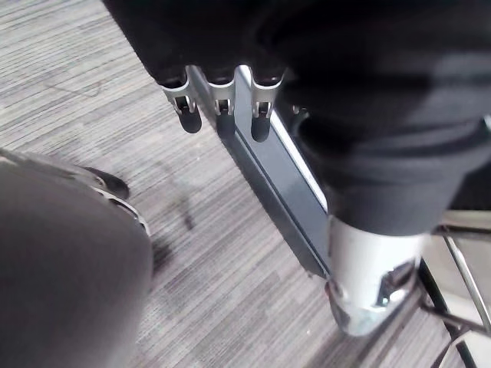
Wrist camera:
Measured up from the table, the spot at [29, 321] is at 18.7 inches.
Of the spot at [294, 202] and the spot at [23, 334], the spot at [23, 334] is higher.
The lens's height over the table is 23.8 inches.
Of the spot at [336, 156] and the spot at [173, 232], the spot at [173, 232] is lower.
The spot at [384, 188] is 21.7 inches above the table.
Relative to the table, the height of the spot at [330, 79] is 22.0 inches.
